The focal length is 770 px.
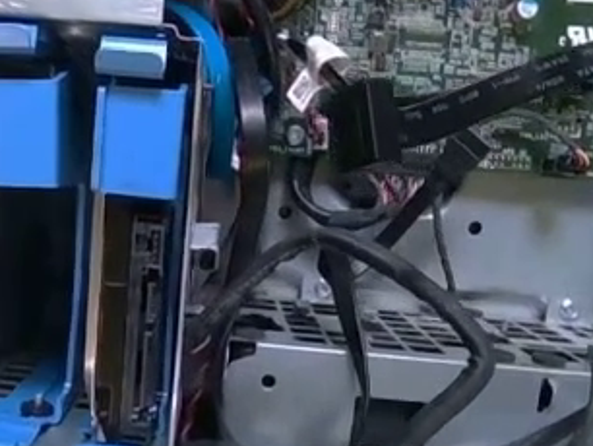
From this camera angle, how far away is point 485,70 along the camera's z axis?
0.327 meters

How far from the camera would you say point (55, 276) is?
1.049ft

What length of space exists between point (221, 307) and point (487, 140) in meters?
0.147

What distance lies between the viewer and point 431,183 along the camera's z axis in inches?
12.32

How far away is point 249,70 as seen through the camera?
227 millimetres

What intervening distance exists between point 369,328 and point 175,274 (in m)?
0.116

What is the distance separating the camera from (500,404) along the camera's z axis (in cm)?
25.6

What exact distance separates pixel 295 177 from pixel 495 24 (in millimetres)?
98

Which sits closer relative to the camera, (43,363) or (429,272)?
(43,363)

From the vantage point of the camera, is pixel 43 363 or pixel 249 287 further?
pixel 43 363

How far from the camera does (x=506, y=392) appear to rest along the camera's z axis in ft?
0.840

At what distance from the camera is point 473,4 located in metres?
0.325

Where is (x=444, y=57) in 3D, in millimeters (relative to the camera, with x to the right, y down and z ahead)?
(58, -66, 325)

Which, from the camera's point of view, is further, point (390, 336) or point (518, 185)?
point (518, 185)

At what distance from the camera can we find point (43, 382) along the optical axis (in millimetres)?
245

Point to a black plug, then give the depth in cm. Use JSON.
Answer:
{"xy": [355, 115], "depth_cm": 13.0}

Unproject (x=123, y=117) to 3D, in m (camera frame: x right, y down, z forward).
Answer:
(-0.042, -0.025, 0.183)

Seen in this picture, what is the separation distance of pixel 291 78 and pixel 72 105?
8.1 centimetres
